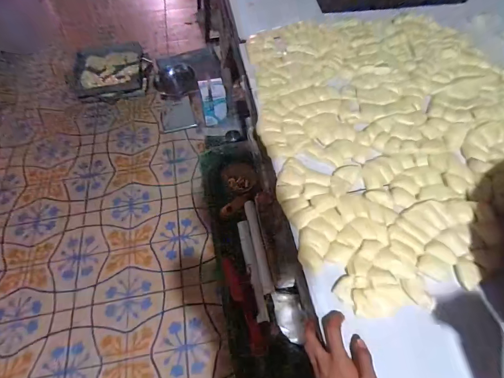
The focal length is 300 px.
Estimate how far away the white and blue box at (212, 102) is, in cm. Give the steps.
Opposite edges: (209, 79), (217, 124)
Actual span ≈ 24.2 cm
Span in pixels = sqrt((217 - 209)^2 + (124 - 79)^2) = 46 px
Distance = focal length * actual span / span in pixels = 300 * 24.2 / 46 = 157.8 cm
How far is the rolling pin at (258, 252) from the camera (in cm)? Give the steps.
Opposite edges: (247, 201), (269, 293)
Actual span ≈ 21.5 cm
Span in pixels = sqrt((269 - 247)^2 + (293 - 201)^2) = 95 px
Distance = focal length * actual span / span in pixels = 300 * 21.5 / 95 = 67.9 cm
